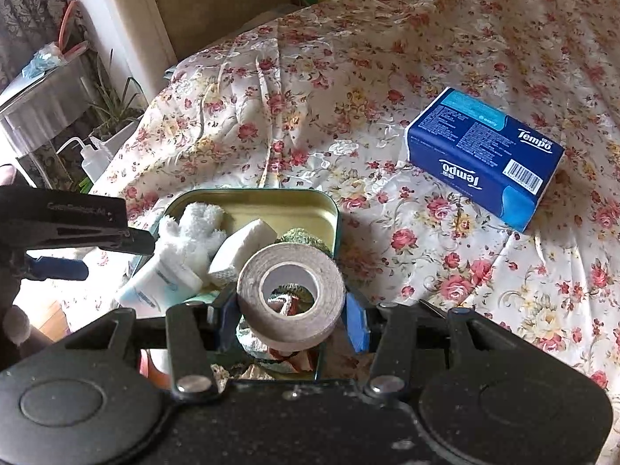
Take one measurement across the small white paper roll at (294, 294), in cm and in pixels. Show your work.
Real span ~ 4.2 cm
Opposite edges: (245, 319), (339, 272)
Span in the image = sqrt((339 - 245)**2 + (319 - 272)**2) = 105 px
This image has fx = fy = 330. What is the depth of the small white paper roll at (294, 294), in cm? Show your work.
Depth = focal length * real span / span in the image = 330 * 4.2 / 105 = 13.2 cm
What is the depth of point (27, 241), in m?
0.13
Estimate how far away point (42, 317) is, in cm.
80.6
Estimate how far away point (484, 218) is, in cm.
30.1
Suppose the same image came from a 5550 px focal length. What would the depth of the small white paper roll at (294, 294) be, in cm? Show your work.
Depth = focal length * real span / span in the image = 5550 * 4.2 / 105 = 222.0 cm
